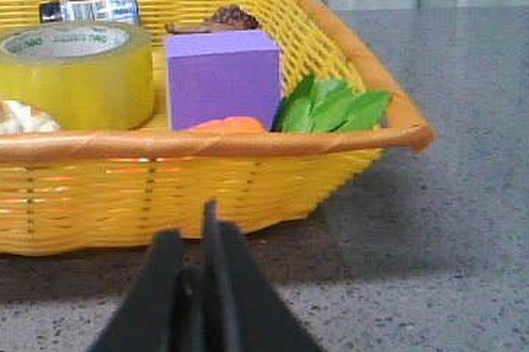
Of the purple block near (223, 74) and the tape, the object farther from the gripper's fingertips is the tape.
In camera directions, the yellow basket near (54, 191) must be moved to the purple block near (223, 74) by 2.8 inches right, 1.8 inches up and 4.0 inches forward.
